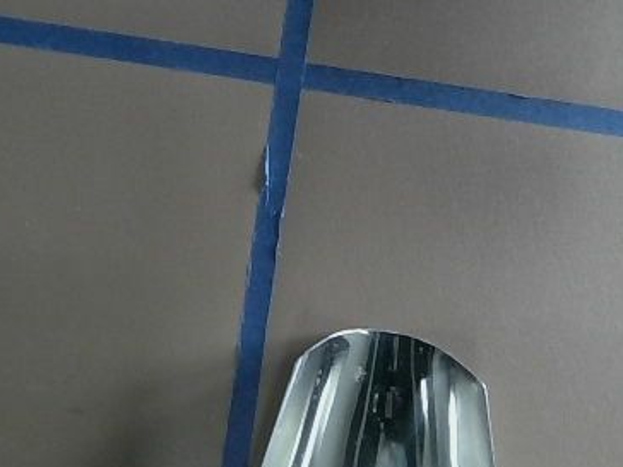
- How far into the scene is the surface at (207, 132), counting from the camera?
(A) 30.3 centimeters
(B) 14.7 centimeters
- (A)
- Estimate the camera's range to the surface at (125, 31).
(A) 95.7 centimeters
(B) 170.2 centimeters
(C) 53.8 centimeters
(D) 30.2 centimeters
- (D)
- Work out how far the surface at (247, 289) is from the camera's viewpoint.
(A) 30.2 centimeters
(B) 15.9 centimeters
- (A)
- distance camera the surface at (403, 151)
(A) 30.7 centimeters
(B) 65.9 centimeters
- (A)
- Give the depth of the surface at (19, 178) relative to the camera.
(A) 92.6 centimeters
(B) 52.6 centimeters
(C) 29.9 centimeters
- (C)
